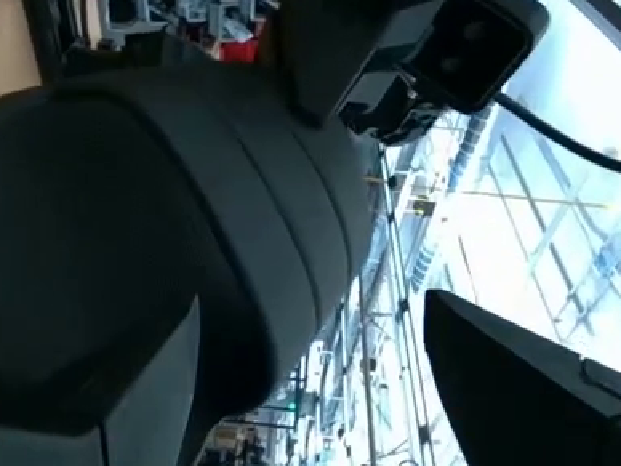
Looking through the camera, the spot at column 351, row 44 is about seven inches away.
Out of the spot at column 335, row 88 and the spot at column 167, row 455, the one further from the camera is the spot at column 335, row 88.
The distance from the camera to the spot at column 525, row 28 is nine inches.
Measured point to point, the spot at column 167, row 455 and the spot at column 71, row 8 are twenty-one inches apart.
